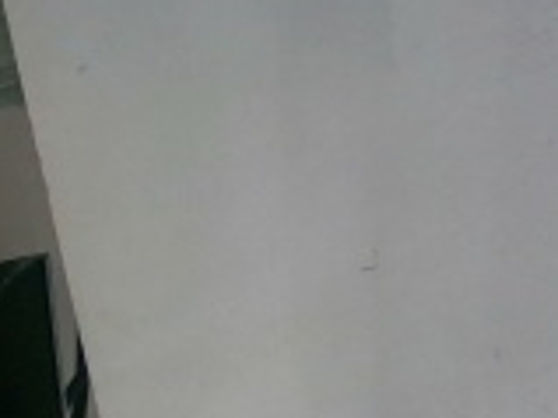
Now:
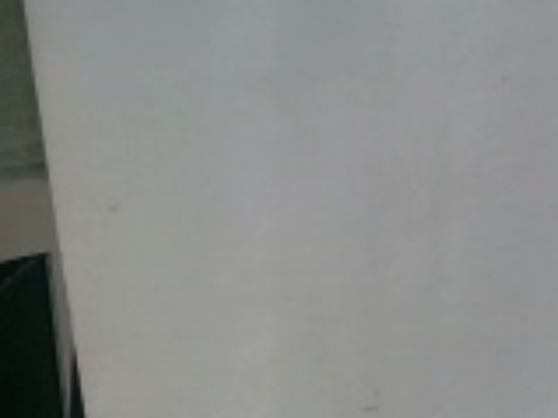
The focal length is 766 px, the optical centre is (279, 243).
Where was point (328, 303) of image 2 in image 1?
[319, 157]
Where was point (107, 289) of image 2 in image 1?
[90, 158]
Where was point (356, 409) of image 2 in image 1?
[357, 271]
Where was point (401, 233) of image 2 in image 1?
[391, 75]
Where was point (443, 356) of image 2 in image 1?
[445, 207]
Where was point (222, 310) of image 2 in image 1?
[211, 173]
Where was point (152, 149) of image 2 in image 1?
[125, 2]
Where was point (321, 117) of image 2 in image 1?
out of view
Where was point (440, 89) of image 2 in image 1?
out of view
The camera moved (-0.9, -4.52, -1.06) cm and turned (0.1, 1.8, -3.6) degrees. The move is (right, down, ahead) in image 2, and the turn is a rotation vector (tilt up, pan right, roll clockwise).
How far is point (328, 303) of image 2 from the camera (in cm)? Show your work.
In image 1: (319, 157)
Lens distortion: small
Corrected for the turn = (319, 157) rotated by (-0.1, -1.8, 3.6) degrees = (300, 160)
Disparity in y = 160 - 303 = -143 px
Pixels from centre = 160 - 243 = -83 px
Depth = (focal length · move down - pixels from centre · move ahead) / disparity = (766 · (-4.52) - (-83) · (-1.06)) / (-143) = (-3462.32 - 87.98) / (-143) = -3550.3 / (-143) = 24.8 cm
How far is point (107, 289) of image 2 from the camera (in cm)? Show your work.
In image 1: (90, 158)
Lens distortion: small
Corrected for the turn = (90, 158) rotated by (-0.1, -1.8, 3.6) degrees = (70, 146)
Disparity in y = 146 - 289 = -143 px
Pixels from centre = 146 - 243 = -97 px
Depth = (focal length · move down - pixels from centre · move ahead) / disparity = (766 · (-4.52) - (-97) · (-1.06)) / (-143) = (-3462.32 - 102.82) / (-143) = -3565.14 / (-143) = 24.9 cm
